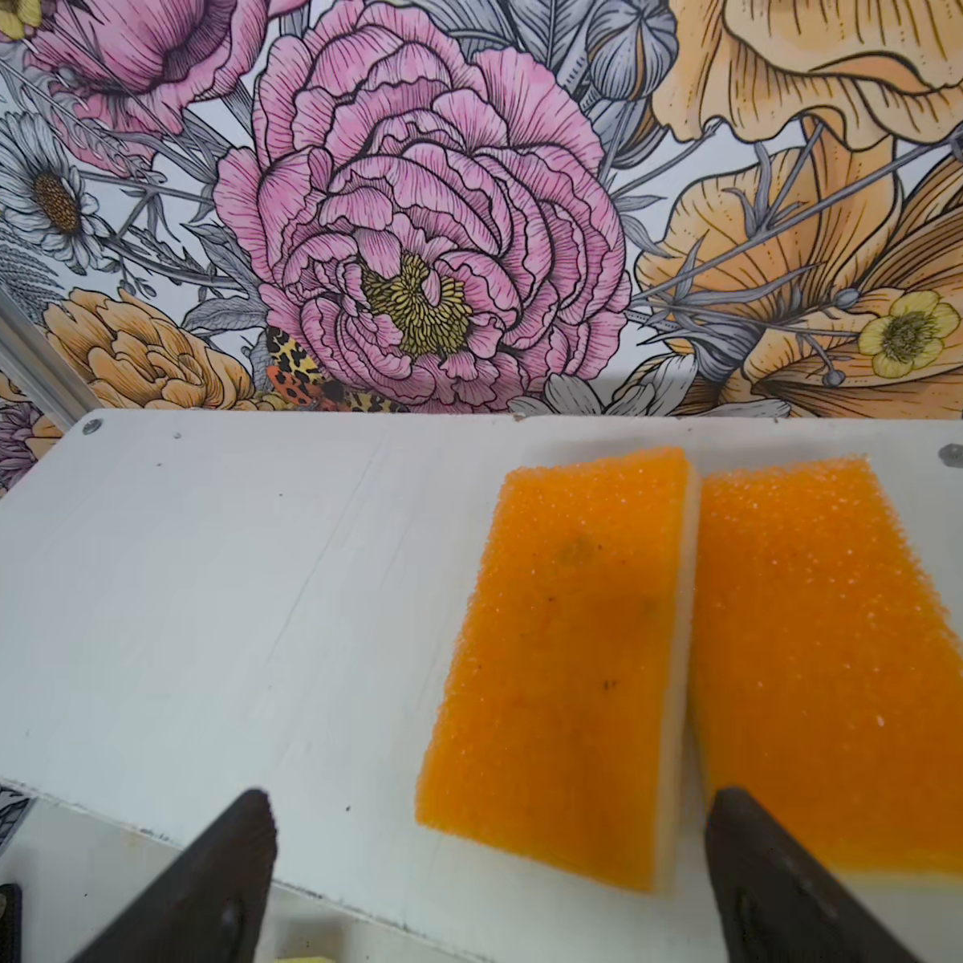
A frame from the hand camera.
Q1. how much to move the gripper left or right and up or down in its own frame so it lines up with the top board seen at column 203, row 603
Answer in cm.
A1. 12.4 left, then 5.5 down

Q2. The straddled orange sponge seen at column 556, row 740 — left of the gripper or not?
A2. No.

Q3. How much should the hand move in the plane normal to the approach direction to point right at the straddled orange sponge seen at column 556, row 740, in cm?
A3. 1.9 right, then 3.1 down

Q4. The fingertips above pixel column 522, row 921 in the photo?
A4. Yes.

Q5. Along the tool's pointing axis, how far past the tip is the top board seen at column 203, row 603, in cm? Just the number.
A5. 13.5

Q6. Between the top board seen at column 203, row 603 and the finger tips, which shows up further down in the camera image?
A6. The finger tips.

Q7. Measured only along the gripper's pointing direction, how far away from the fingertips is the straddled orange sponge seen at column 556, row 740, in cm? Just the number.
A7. 4.3

